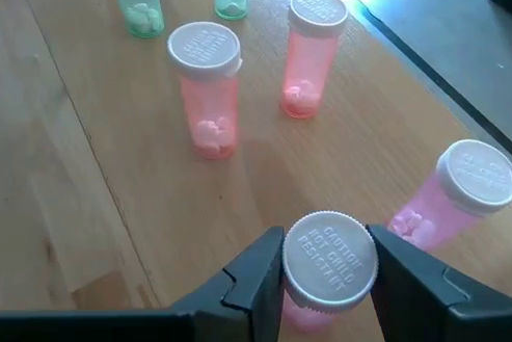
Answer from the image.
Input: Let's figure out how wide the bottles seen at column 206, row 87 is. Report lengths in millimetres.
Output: 24 millimetres.
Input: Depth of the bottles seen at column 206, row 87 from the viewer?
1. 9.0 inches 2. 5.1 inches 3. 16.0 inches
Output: 2
